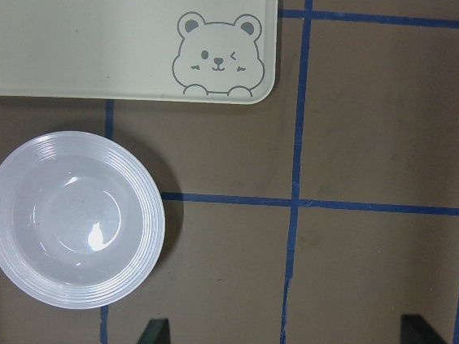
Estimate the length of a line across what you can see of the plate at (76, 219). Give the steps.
True size ~ 22.4 cm
Opposite edges: (79, 132), (79, 309)
Size in the image = 309 - 132 = 177 px
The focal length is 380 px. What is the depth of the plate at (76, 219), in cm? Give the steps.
Distance = focal length * true size / size in the image = 380 * 22.4 / 177 = 48.1 cm
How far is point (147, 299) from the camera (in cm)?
51.1
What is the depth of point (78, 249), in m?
0.495
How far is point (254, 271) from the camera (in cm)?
50.8
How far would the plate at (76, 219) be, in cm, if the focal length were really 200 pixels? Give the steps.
Distance = focal length * true size / size in the image = 200 * 22.4 / 177 = 25.3 cm
